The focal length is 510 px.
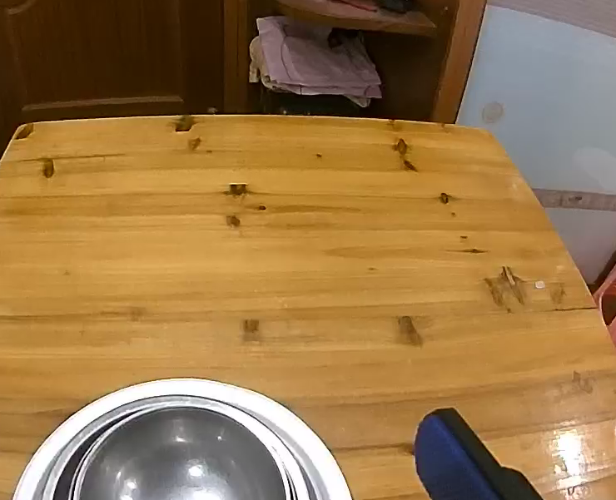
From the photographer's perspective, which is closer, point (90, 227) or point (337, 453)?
point (337, 453)

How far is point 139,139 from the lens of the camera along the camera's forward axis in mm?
594

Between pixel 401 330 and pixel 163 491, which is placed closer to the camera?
pixel 163 491

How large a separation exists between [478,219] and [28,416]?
49.6 cm

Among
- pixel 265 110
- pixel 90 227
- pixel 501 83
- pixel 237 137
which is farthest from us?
pixel 265 110

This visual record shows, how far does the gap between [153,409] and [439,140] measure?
0.546 meters

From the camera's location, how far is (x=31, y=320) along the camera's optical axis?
0.393 meters

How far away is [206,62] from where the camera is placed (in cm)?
148.7

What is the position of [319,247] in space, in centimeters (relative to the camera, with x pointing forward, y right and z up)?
(50.0, 1.1, 0.2)

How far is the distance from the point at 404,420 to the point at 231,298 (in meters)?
0.182

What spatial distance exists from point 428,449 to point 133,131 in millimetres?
587

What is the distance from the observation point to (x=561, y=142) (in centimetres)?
107.4

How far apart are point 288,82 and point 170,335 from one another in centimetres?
86.3

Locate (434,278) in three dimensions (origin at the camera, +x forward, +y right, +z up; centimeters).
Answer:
(49.3, 12.6, -2.7)

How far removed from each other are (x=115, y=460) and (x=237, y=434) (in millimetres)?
67

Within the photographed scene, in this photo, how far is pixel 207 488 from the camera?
0.797 feet

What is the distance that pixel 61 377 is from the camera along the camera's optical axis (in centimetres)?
36.1

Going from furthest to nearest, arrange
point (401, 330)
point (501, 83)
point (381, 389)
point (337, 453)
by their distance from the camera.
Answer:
point (501, 83), point (401, 330), point (381, 389), point (337, 453)

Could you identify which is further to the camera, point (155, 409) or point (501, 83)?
point (501, 83)

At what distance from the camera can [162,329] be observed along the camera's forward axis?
41.0cm

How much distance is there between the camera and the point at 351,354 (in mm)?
418

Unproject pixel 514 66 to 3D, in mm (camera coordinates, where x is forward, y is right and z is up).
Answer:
(917, 424, 358)

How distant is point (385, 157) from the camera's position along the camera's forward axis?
626mm
